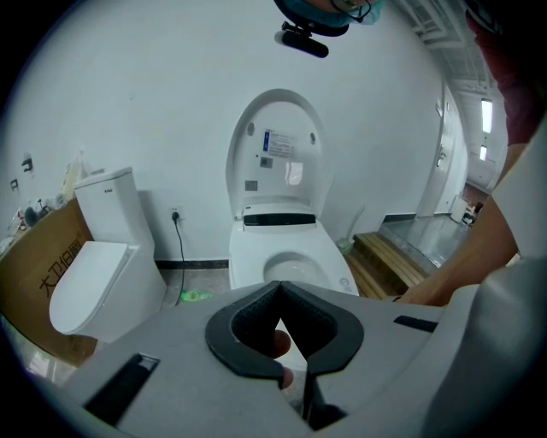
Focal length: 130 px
Prompt: Say how far the lid at (279, 153) is from the point at (185, 199).
Response: 50.5 cm

Prompt: Which is further into the scene, the point at (245, 198) or the point at (188, 259)?
Response: The point at (188, 259)

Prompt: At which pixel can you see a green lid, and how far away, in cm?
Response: No green lid visible

